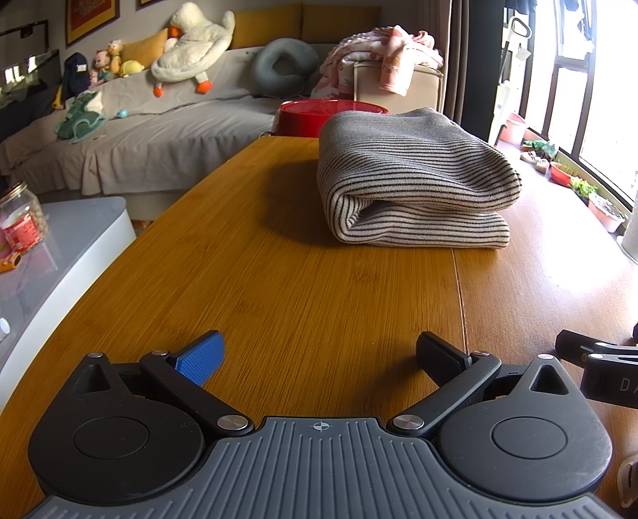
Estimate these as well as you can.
Prompt: From where this photo was taken, how far away is the spot at (75, 164)? Answer in millimetres.
Response: 983 mm.

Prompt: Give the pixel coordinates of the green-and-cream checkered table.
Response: Can't see any green-and-cream checkered table.

Prompt: Give me the depth of the white side table. Answer in millimetres.
Response: 434 mm.

Prompt: Point to a grey-covered sofa, then give the depth in millimetres.
Response: (152, 132), 938 mm

Prompt: Let me check the distance from the spot at (89, 216) to the spot at (225, 340). Answer in millimetres.
Response: 614 mm.

Prompt: Give a pixel on the white plush goose, and its distance along the optical axis in millimetres.
Response: (191, 48), 1169 mm

Prompt: how far the grey neck pillow at (281, 66) from the spot at (387, 220)
Answer in millimetres.
Response: 1304 mm.

